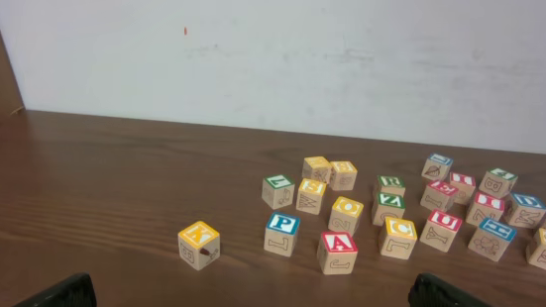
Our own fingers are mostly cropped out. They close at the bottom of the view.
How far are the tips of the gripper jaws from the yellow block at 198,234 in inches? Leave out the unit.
8.8

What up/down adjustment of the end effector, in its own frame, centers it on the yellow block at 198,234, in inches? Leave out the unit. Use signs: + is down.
4.5

